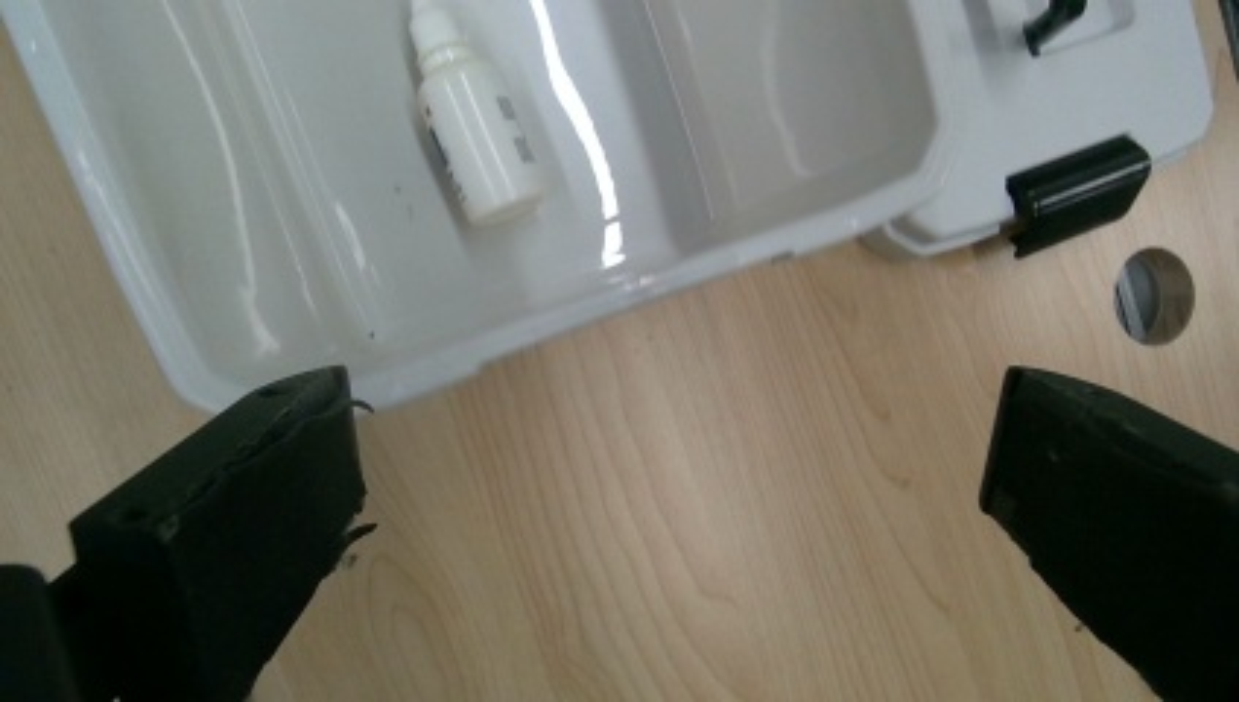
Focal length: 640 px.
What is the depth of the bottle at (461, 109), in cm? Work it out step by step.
Real size ≈ 3.1 cm
Edge pixels: (428, 125), (500, 92)
Apparent size = √((500 − 428)² + (125 − 92)²) = 79 px
Depth = focal length × real size ÷ apparent size = 640 × 3.1 ÷ 79 = 25.1 cm
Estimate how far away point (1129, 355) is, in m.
0.32
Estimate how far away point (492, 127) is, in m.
0.25
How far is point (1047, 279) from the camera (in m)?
0.30
